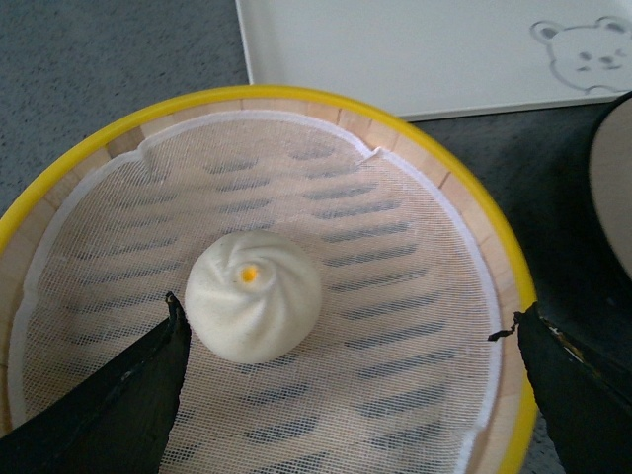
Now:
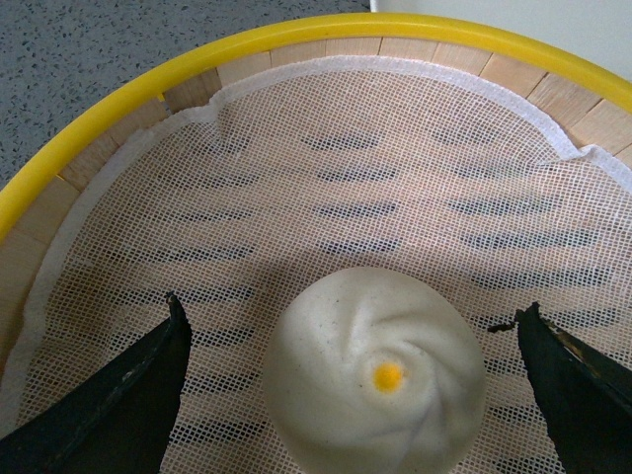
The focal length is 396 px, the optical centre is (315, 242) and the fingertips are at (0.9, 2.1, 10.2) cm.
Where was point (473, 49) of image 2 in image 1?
[296, 100]
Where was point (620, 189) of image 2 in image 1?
[401, 170]
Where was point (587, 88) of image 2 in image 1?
[362, 115]
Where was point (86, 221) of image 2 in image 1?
[60, 230]
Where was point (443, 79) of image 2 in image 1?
[286, 120]
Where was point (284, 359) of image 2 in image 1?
[194, 283]
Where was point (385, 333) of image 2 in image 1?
[247, 254]
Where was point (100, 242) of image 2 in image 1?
[70, 244]
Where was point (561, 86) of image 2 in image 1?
[350, 115]
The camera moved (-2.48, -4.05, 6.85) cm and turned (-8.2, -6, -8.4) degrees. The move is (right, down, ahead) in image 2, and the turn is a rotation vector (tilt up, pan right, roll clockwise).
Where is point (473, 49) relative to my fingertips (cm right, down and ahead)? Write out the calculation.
Match in image 1: (296, 100)
Lens distortion: small
With the camera's turn undone = (296, 100) rotated by (8.2, 6, 8.4) degrees = (364, 33)
Disparity in x = 364 - 473 = -109 px
Pixels from centre = 364 - 315 = 49 px
Depth = (focal length * move right - pixels from centre * move ahead) / disparity = (396 * (-2.48) - 49 * 6.85) / (-109) = (-982.08 - 335.65) / (-109) = -1317.73 / (-109) = 12.1 cm
Right of the camera = (x - centre x) * depth / focal length = (473 - 315) * 12.1 / 396 = 4.8 cm
Down from the camera = (y - centre y) * depth / focal length = (49 - 242) * 12.1 / 396 = -5.9 cm
From the fingertips = (right, down, depth) - fingertips = (4.8, -5.9, 12.1) - (0.9, 2.1, 10.2) = (3.9, -8.0, 1.9) cm
Would the fingertips close on that exact spot? no
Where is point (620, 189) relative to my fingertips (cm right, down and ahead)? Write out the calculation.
Match in image 1: (401, 170)
Lens distortion: small
With the camera's turn undone = (401, 170) rotated by (8.2, 6, 8.4) degrees = (464, 124)
Disparity in x = 464 - 620 = -156 px
Pixels from centre = 464 - 315 = 149 px
Depth = (focal length * move right - pixels from centre * move ahead) / disparity = (396 * (-2.48) - 149 * 6.85) / (-156) = (-982.08 - 1020.65) / (-156) = -2002.73 / (-156) = 12.8 cm
Right of the camera ~ 10.0 cm
Down from the camera ~ -1.8 cm
From the fingertips = (right, down, depth) - fingertips = (10.0, -1.8, 12.8) - (0.9, 2.1, 10.2) = (9.1, -3.9, 2.6) cm
Would the fingertips close on that exact spot? no
